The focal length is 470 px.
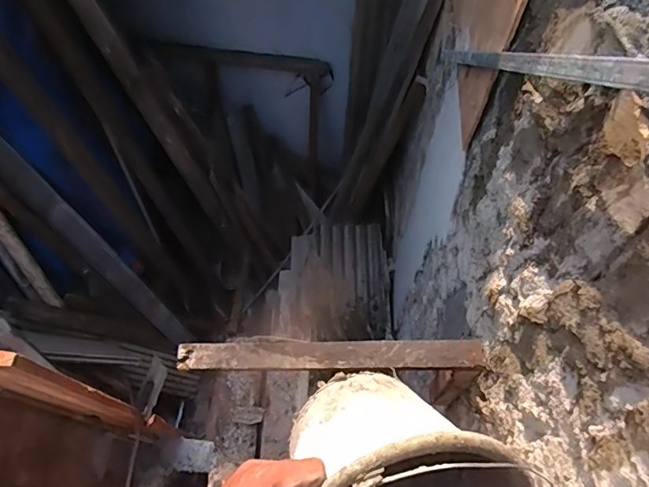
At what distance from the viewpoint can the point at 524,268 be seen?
33.82 inches

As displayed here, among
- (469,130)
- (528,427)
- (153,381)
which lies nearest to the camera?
(528,427)

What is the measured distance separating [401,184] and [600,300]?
2071mm

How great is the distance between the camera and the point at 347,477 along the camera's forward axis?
1.208 ft

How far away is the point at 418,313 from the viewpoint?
203.1 centimetres

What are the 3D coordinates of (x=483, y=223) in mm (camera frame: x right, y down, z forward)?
(379, -48, 1111)

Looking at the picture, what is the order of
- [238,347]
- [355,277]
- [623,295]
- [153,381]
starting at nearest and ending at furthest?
1. [623,295]
2. [238,347]
3. [153,381]
4. [355,277]

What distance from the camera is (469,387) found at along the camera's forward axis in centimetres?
113.9

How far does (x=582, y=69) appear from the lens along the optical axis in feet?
1.934

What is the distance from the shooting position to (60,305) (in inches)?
91.24

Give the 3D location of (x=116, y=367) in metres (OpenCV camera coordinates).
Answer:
(-1.097, 0.656, 2.462)

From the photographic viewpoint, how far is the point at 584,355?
634 millimetres

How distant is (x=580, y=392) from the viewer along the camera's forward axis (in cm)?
64.4

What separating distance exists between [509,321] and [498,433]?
0.224 metres

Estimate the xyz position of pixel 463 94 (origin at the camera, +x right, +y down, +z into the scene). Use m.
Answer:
(0.392, -0.421, 1.314)

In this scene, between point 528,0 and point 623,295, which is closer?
point 623,295

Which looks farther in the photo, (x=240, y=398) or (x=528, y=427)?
(x=240, y=398)

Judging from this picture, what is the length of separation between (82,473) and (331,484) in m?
1.091

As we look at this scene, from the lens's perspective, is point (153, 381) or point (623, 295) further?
point (153, 381)

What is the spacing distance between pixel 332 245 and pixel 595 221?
7.665ft

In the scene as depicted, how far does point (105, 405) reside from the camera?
0.876 metres

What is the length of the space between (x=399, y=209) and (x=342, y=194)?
1.351ft

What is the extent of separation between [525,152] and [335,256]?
2.084m
